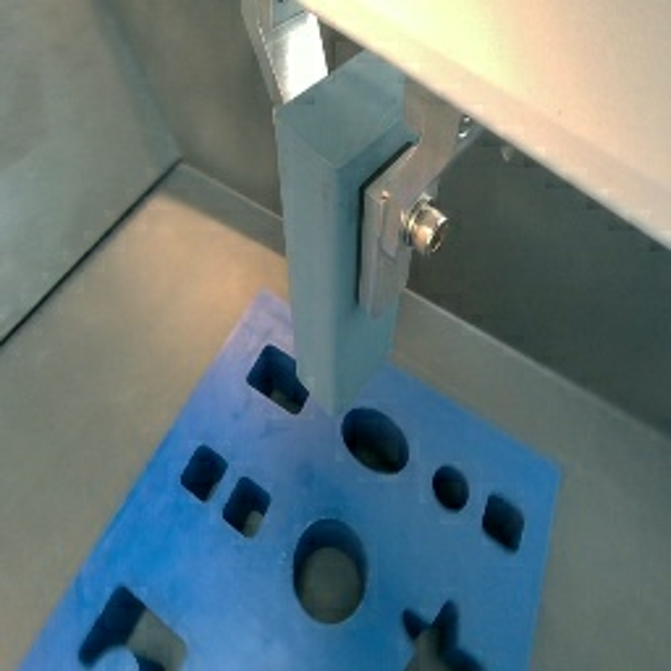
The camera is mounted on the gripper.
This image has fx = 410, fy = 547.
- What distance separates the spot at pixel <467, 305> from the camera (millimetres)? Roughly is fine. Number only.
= 364
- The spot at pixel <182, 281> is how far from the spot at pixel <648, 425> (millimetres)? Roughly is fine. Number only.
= 412
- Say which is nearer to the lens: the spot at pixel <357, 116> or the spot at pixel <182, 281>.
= spot at pixel <357, 116>
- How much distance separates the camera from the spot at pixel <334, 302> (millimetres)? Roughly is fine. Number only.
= 144
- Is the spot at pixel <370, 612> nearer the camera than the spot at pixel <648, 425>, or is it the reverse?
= spot at pixel <370, 612>
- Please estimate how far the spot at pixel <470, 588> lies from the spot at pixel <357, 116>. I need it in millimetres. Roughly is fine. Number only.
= 201
